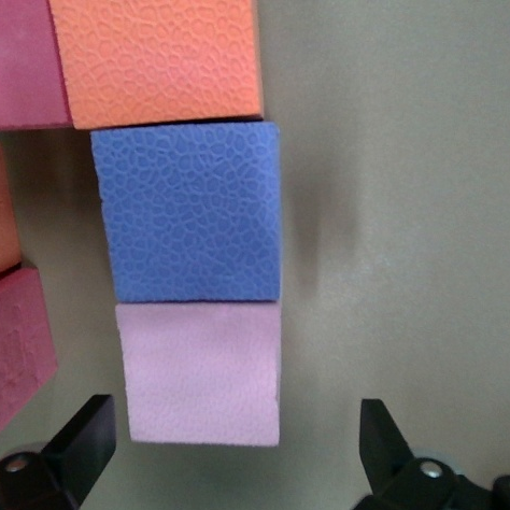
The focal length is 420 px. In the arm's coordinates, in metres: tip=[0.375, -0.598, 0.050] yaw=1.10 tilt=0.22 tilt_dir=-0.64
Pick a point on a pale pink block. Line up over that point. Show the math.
Pale pink block: pixel (200, 372)
Spot straight below the gripper: (238, 420)
Offset right in the picture ≈ -0.013 m
Offset up in the picture ≈ 0.024 m
Picture right, in the arm's axes = (cos(yaw), sin(yaw)) = (cos(1.10), sin(1.10)) = (0.454, 0.891)
Picture up, in the arm's axes = (-sin(yaw), cos(yaw)) = (-0.891, 0.454)
Move = offset right * picture right + offset up * picture up = -0.013 * (0.454, 0.891) + 0.024 * (-0.891, 0.454) = (-0.027, -0.001) m
New position = tip + move = (0.375, -0.598) + (-0.027, -0.001) = (0.348, -0.599) m
Distance to move = sqrt((-0.027)^2 + (-0.001)^2) = 0.027 m
Already lined up (within 0.02 m)? 0.027 >= 0.02, so no
